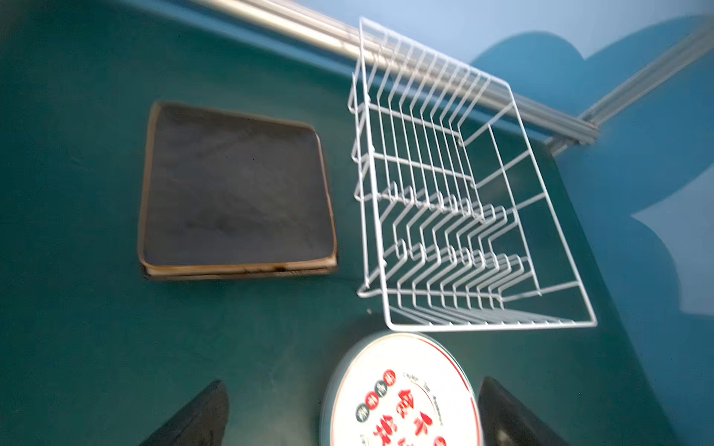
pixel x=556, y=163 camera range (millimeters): 697
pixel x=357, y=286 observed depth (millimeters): 347
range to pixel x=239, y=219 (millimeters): 283
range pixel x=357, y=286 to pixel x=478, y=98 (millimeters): 481
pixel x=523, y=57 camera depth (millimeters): 529
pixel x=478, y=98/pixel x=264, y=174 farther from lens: pixel x=478, y=98
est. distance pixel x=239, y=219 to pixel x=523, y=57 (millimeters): 646
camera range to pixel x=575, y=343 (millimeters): 479
